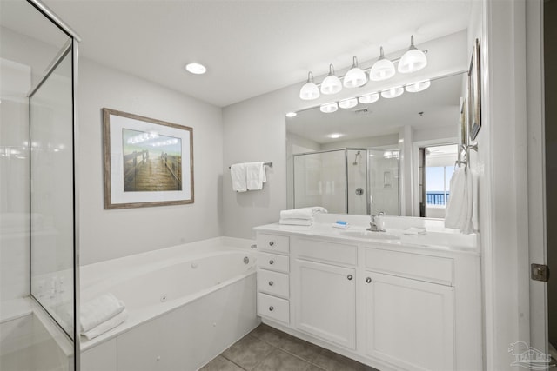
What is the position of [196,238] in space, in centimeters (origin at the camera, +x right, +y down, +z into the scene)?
(-97, 63, 279)

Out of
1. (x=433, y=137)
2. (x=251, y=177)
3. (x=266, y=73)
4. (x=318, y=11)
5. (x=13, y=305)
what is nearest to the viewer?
(x=13, y=305)

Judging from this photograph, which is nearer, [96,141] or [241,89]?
[96,141]

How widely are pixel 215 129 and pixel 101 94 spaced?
1.25 metres

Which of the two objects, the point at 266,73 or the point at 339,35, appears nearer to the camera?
the point at 339,35

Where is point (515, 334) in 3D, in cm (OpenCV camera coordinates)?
(86, 54, 85)

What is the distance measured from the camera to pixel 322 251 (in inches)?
70.4

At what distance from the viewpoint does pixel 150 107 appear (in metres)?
2.40

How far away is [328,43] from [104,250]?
2.51 m

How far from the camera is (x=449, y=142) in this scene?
1748mm

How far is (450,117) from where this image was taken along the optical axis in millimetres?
1758

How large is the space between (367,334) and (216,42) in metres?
2.34

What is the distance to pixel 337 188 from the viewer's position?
2.28 meters

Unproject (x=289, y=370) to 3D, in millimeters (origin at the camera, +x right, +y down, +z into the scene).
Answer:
(77, 1305, 1665)

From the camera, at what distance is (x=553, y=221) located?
117 centimetres

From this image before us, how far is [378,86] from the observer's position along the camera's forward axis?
2029 millimetres

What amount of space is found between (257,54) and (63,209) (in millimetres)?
1677

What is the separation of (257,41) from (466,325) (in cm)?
224

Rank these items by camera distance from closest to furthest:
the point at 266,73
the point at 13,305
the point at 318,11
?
the point at 13,305
the point at 318,11
the point at 266,73

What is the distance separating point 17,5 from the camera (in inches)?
40.6

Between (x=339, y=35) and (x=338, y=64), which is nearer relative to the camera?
(x=339, y=35)

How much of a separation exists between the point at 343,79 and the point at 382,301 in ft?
5.95

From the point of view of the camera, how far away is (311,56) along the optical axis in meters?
1.98
